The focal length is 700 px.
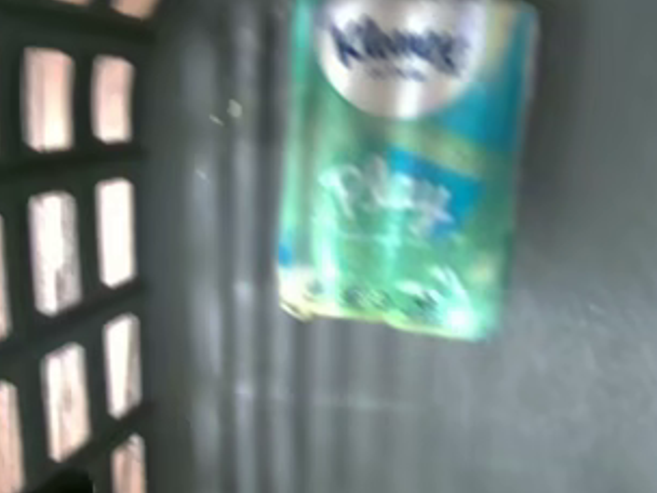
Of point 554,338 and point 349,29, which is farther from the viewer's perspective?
point 554,338

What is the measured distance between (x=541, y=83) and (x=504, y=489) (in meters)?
0.112

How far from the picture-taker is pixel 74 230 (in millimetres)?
160

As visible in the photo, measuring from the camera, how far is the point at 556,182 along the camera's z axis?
174 millimetres

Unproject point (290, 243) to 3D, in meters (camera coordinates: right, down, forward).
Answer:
(-0.009, -0.001, 0.163)

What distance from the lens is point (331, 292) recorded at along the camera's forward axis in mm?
162

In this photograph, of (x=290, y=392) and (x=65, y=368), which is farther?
(x=290, y=392)

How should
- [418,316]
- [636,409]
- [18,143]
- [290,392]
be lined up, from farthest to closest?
1. [290,392]
2. [636,409]
3. [418,316]
4. [18,143]

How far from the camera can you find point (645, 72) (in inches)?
6.48

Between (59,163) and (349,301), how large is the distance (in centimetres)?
7.0

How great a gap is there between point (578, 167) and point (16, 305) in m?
0.132

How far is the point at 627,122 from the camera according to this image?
0.168 m

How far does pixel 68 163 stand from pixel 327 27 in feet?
0.208

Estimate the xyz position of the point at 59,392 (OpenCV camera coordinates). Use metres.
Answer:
(-0.061, 0.033, 0.160)

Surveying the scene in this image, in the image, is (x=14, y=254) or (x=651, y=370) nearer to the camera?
(x=14, y=254)

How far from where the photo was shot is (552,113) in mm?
171

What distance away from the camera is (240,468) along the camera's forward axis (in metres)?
0.212

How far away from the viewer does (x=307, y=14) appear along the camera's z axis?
0.503 ft

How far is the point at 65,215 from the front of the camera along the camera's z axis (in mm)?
156

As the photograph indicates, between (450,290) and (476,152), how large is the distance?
0.103ft

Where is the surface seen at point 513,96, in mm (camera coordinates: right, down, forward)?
(39, -32, 149)

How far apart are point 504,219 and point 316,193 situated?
42 mm

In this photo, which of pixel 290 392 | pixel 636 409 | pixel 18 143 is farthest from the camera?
pixel 290 392
